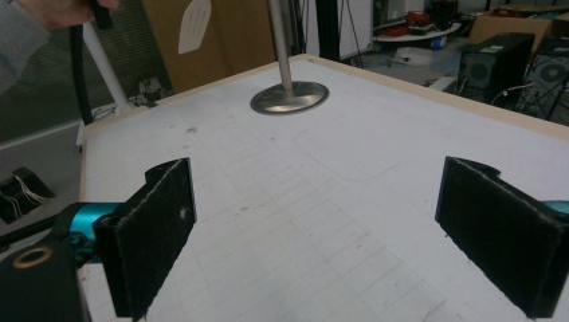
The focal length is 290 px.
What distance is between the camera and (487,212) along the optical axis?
2.92 inches

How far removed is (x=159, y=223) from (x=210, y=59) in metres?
2.114

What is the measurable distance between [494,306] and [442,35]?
121.00 inches

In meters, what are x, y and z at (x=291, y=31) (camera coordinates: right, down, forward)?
(0.041, -0.686, 1.547)

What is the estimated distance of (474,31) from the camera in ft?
7.795

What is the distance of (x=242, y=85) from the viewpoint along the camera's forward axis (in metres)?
0.655

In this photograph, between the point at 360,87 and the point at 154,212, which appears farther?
the point at 360,87

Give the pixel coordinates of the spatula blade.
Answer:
(195, 24)

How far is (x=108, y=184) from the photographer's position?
15.82 inches

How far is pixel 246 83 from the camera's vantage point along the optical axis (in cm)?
66.4

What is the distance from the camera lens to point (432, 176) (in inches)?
12.25

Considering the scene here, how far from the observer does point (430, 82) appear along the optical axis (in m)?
2.177

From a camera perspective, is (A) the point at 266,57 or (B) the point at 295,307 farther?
(A) the point at 266,57

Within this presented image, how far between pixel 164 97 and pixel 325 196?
7.470 ft

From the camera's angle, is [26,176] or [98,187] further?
[26,176]

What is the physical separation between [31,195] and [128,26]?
1.585 metres

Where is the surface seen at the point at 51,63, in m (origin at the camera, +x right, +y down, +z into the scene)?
(-1.972, -0.823, 2.456)

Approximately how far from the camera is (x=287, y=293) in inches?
8.95
